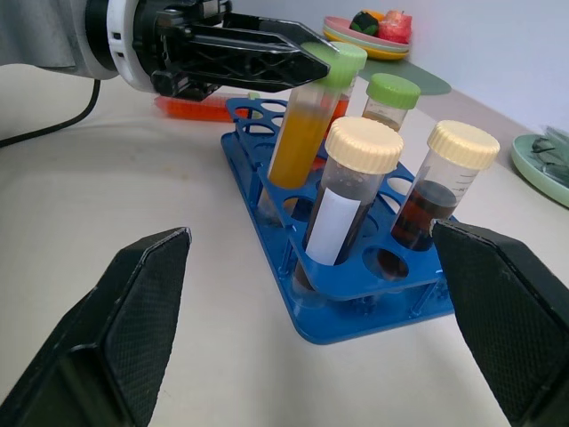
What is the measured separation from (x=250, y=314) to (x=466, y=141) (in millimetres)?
150

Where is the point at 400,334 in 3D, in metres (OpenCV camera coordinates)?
(0.074, 0.074, 0.215)

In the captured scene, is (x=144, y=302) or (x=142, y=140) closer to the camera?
(x=144, y=302)

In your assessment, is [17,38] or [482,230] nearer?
[482,230]

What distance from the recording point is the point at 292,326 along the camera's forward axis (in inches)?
8.12

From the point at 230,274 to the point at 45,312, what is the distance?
103 millimetres

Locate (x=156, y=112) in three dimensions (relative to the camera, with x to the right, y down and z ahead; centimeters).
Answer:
(-13.4, -11.1, 38.1)

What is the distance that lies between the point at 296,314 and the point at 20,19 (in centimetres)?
22.4

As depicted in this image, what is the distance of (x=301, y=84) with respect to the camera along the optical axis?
18.6cm

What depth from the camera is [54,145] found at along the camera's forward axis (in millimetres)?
299

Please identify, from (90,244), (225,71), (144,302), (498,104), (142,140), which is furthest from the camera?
(498,104)

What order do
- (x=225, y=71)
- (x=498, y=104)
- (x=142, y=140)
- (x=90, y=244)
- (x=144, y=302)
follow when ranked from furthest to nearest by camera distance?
(x=498, y=104) → (x=142, y=140) → (x=90, y=244) → (x=225, y=71) → (x=144, y=302)

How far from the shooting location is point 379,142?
15.3 centimetres

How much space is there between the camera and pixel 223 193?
11.54 inches

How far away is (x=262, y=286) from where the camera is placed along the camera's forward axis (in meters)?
0.225

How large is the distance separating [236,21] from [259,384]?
0.695 feet

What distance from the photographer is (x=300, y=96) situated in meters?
0.198

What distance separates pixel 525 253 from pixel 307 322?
14.8cm

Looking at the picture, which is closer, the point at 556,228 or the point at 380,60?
the point at 556,228

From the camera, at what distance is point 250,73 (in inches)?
7.02

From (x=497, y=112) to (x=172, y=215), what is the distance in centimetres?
61.2

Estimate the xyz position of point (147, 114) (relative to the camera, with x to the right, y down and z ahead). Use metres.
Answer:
(-0.142, -0.106, 0.374)

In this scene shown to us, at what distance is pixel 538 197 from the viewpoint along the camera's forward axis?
0.392m
